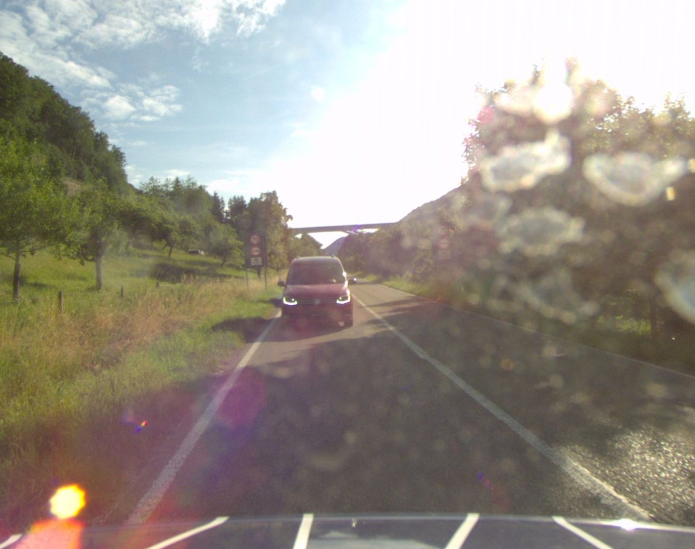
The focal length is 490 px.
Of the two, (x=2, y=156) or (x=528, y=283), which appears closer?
(x=2, y=156)

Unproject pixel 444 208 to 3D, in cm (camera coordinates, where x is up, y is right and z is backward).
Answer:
(801, 1148, -6038)

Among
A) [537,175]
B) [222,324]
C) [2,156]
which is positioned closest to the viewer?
[222,324]

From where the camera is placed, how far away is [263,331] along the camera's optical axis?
12.3 m

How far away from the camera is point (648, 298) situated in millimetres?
10040

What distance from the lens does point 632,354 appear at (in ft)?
27.0

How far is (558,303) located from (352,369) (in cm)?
1296

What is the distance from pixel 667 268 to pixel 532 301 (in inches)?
401

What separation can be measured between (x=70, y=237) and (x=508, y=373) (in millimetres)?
14500

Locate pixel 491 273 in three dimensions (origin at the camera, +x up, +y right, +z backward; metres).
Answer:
(0.03, 5.09, -17.99)

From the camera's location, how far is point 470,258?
64.7 ft

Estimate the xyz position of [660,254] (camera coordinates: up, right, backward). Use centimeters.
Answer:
(38, 606, -1005)

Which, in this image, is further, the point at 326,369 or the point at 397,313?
the point at 397,313

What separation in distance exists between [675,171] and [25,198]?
51.3 ft

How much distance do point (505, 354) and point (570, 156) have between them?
31.3 ft

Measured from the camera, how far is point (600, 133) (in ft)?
54.4

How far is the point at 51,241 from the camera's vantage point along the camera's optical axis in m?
15.4

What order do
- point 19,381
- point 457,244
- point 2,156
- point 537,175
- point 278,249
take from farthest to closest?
point 278,249
point 457,244
point 537,175
point 2,156
point 19,381

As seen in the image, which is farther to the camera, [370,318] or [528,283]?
[528,283]

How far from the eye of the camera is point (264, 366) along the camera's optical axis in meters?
8.18

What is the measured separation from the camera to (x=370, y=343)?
1028 cm

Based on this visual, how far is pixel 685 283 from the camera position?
870 centimetres

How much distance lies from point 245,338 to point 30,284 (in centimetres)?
1681
